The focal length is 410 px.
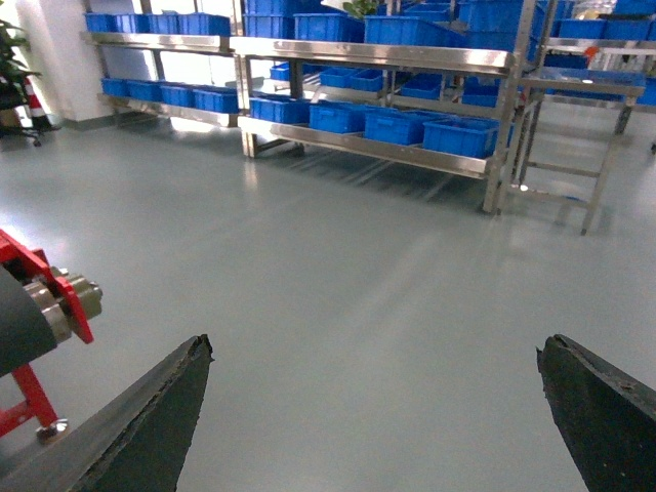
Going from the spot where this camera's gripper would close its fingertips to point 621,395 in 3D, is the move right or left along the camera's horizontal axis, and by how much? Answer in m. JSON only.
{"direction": "right", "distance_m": 0.046}

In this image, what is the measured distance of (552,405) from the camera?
0.303ft

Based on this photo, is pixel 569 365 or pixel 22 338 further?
pixel 22 338

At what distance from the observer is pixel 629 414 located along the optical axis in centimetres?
7.4

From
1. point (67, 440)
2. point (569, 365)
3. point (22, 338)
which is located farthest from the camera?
point (22, 338)

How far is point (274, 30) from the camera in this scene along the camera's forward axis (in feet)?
8.885

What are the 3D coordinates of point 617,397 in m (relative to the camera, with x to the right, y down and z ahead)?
(0.054, 0.027, 0.078)

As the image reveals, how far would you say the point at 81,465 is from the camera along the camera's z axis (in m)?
0.061

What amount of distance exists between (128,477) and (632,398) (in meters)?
0.088

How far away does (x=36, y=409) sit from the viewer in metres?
1.131

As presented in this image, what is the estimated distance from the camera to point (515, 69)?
207.6 cm

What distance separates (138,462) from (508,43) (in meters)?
2.813

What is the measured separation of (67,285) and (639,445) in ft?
1.910

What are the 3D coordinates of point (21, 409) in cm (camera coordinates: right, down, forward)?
(-86.0, 42.3, 112.9)

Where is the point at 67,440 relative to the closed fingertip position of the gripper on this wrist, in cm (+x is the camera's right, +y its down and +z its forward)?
(-5.1, 0.6, -3.6)

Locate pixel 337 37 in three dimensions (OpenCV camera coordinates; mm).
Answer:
(21, -1320, 2476)

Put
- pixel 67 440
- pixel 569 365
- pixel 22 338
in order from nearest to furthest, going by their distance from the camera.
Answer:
pixel 67 440
pixel 569 365
pixel 22 338

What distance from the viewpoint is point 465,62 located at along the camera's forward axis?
207.1cm

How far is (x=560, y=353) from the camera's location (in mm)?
92

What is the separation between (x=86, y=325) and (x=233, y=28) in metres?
3.010

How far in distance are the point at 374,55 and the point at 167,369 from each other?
252.6 centimetres

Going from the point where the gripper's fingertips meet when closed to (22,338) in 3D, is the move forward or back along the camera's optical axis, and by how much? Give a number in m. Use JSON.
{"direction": "forward", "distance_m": 0.375}

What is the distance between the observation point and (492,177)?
2378 mm

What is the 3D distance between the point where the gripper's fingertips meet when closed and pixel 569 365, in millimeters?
44
